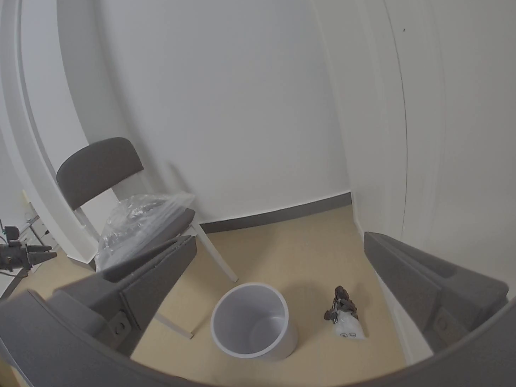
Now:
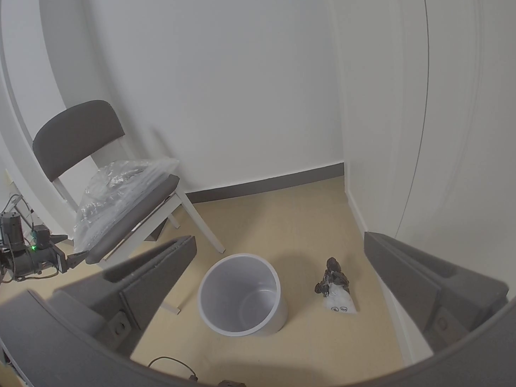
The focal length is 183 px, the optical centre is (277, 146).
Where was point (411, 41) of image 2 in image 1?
[390, 95]
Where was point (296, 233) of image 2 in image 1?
[306, 263]
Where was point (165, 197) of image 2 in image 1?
[182, 229]
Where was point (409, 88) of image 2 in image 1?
[392, 135]
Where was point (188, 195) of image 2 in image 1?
[203, 226]
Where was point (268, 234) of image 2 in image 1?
[279, 264]
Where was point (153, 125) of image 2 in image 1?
[170, 160]
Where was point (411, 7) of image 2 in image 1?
[387, 65]
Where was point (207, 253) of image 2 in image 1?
[220, 281]
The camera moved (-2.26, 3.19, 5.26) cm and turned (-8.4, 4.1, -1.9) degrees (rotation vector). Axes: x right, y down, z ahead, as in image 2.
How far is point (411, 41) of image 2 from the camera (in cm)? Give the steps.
In image 1: (390, 95)
Lens distortion: too large to triangulate
Depth ≈ 18.5 cm
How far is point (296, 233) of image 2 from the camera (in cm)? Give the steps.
In image 1: (306, 263)
Lens distortion: too large to triangulate
Depth ≈ 76.9 cm
